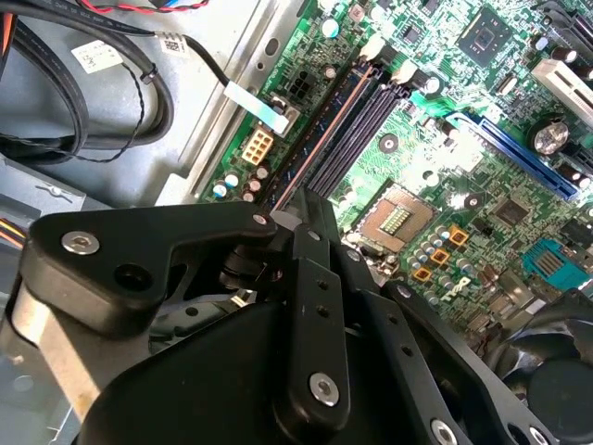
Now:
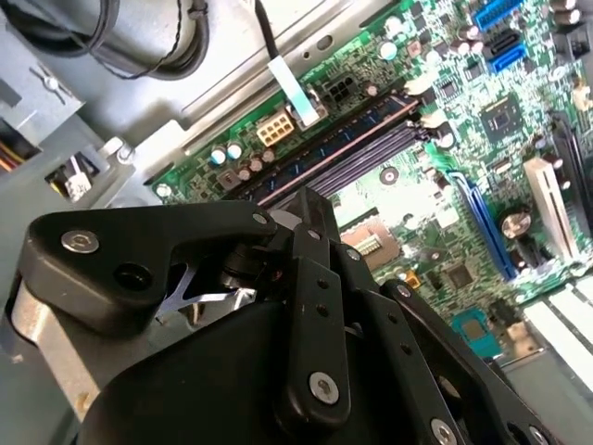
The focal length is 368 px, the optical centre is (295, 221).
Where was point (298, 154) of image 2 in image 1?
[289, 159]
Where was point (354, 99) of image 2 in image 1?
[320, 87]
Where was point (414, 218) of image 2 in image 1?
[434, 173]
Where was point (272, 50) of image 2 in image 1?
[223, 79]
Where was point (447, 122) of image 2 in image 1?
[419, 70]
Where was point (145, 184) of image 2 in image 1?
hidden
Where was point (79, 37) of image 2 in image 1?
[68, 140]
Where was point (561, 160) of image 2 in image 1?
[573, 51]
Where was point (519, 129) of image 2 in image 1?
[510, 39]
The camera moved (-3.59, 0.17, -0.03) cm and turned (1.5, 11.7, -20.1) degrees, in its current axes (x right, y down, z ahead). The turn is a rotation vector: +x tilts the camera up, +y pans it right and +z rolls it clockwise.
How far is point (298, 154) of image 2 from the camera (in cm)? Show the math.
Same point in image 1: (289, 159)
Lens distortion: small
With the camera's turn undone = (289, 159) rotated by (-1.5, -11.7, 20.1) degrees = (235, 156)
Parallax in x = 235 − 298 = -63 px
Pixels from centre = 235 − 295 = -60 px
Depth = (focal length × move right − pixels from centre × move ahead) / parallax = (368 × (-3.59) − (-60) × (-0.03)) / (-63) = (-1321.12 − 1.8) / (-63) = -1322.92 / (-63) = 21.0 cm
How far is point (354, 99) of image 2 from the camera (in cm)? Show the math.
Same point in image 1: (320, 87)
Lens distortion: small
With the camera's turn undone = (320, 87) rotated by (-1.5, -11.7, 20.1) degrees = (289, 102)
Parallax in x = 289 − 354 = -65 px
Pixels from centre = 289 − 295 = -6 px
Depth = (focal length × move right − pixels from centre × move ahead) / parallax = (368 × (-3.59) − (-6) × (-0.03)) / (-65) = (-1321.12 − 0.18) / (-65) = -1321.3 / (-65) = 20.3 cm
